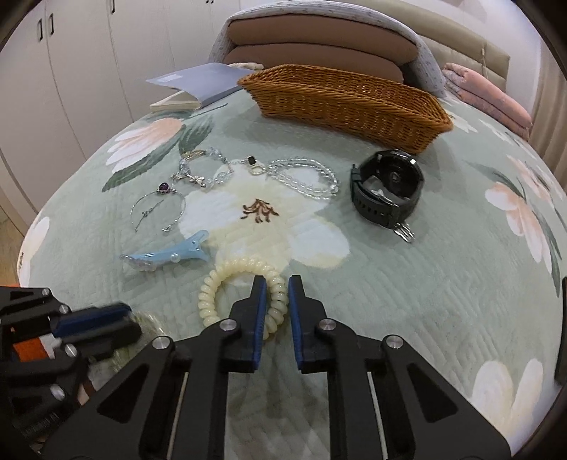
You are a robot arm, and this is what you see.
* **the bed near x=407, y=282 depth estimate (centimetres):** 13
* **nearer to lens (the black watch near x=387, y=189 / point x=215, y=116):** black watch near x=387, y=189
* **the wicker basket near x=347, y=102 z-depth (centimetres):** 21
